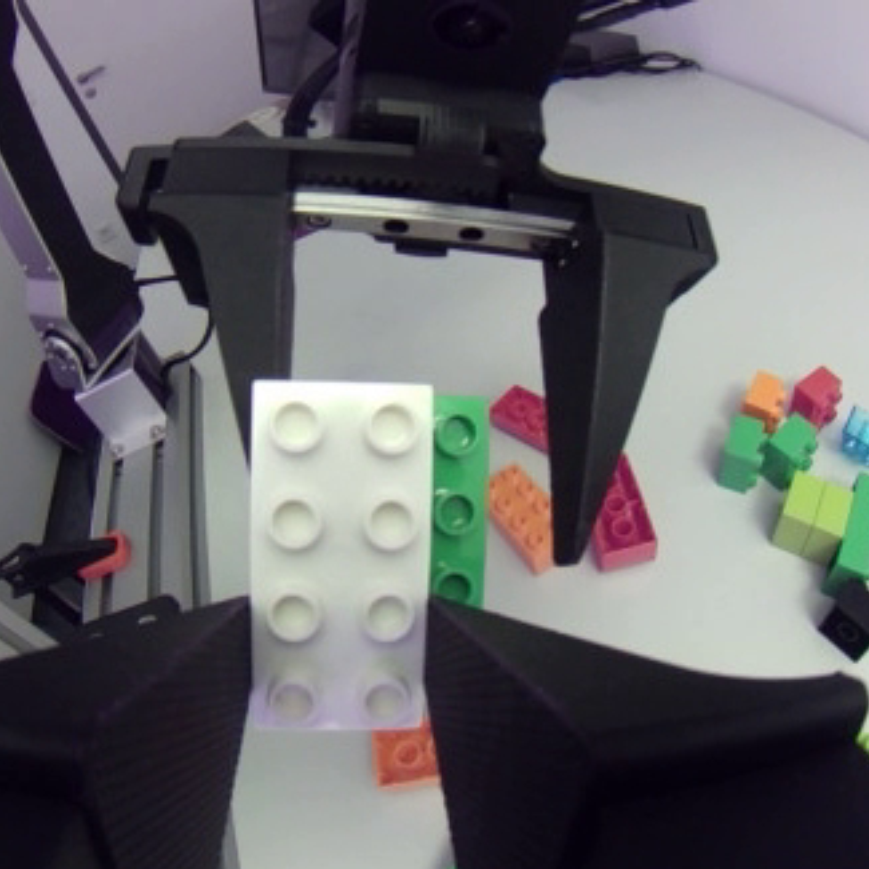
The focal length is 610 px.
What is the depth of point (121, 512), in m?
0.42
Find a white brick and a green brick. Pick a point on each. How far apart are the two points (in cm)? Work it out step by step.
White brick: pixel (335, 536), depth ≈ 10.7 cm
Green brick: pixel (458, 504), depth ≈ 12.2 cm
Difference in the image plane ≈ 2.5 cm
Depth difference = 12.2 - 10.7 = 1.5 cm
Distance = sqrt(difference in the image plane^2 + depth difference^2) = sqrt(2.5^2 + 1.5^2) = 2.9 cm
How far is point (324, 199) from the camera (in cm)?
14.3
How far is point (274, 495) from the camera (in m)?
0.11
